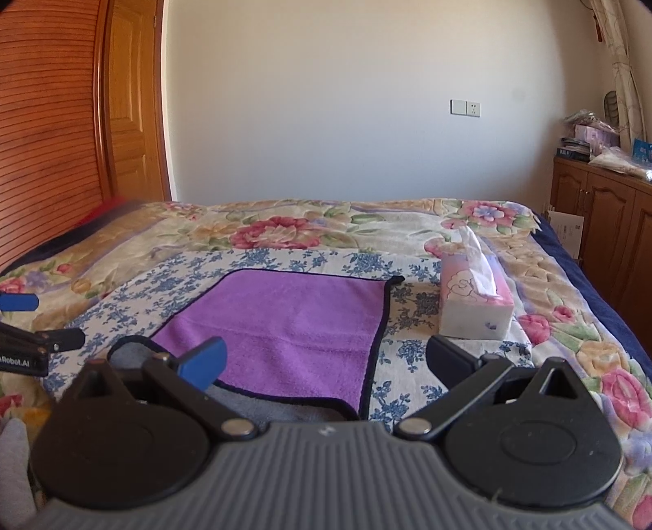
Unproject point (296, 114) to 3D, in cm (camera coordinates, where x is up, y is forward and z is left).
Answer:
(87.5, 157.0, 18.4)

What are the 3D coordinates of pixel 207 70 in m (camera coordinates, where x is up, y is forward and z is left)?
(1.260, 1.521, 0.772)

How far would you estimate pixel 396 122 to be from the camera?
1480mm

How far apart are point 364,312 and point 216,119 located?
5.829 ft

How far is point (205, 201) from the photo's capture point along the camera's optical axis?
6.321ft

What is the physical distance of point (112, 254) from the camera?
651 mm

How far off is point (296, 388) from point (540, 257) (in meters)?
0.619

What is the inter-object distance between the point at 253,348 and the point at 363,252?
34.2 centimetres

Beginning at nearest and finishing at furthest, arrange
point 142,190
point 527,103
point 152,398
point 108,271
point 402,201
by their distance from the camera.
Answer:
1. point 152,398
2. point 108,271
3. point 402,201
4. point 527,103
5. point 142,190

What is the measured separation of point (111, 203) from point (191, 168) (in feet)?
3.485

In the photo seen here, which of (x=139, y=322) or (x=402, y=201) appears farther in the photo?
(x=402, y=201)

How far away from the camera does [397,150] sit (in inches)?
60.87

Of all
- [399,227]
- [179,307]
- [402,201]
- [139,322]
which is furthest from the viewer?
[402,201]

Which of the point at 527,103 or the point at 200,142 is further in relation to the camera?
the point at 200,142

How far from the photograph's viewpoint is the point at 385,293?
43.6 cm

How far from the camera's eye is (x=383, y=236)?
2.413ft

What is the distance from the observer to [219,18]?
1345 millimetres

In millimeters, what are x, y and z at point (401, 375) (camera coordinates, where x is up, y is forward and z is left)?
(-111, 290, -75)

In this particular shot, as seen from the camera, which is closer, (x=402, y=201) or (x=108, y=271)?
(x=108, y=271)

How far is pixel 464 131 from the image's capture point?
1411 millimetres

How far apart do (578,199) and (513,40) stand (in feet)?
3.170

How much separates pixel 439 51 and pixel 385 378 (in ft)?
5.538

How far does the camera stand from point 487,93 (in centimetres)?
128.3
